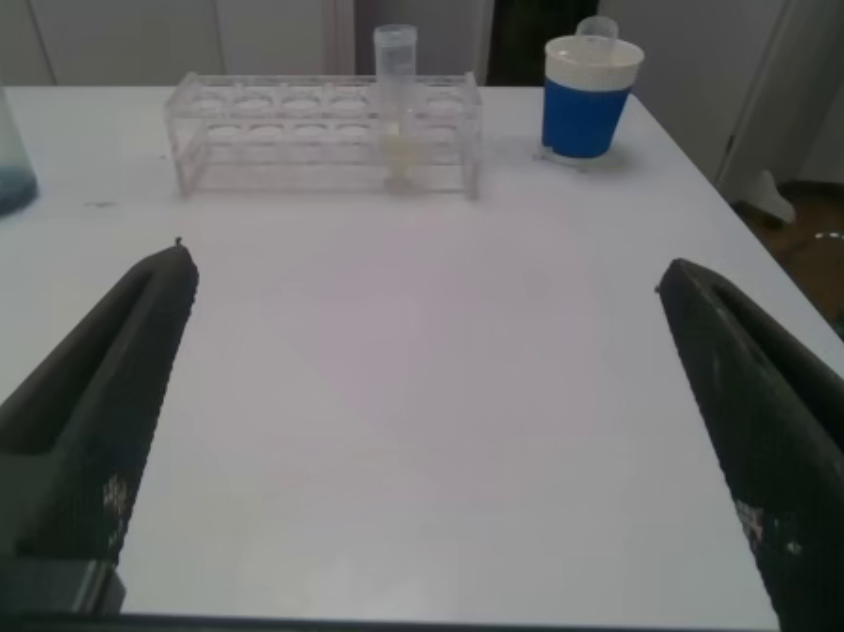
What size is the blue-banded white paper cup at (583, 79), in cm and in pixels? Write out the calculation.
Real size: about 11.6 cm
Opposite edges: (555, 156), (607, 19)
Apparent size = sqrt((607 - 555)^2 + (156 - 19)^2) = 147 px
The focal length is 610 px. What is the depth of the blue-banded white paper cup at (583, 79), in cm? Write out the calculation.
Depth = focal length * real size / apparent size = 610 * 11.6 / 147 = 48.1 cm
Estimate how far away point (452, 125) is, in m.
0.483
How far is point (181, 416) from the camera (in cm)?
31.8
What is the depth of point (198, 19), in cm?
132.1
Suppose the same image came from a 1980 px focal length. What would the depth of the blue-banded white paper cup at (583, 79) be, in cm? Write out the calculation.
Depth = focal length * real size / apparent size = 1980 * 11.6 / 147 = 156.2 cm
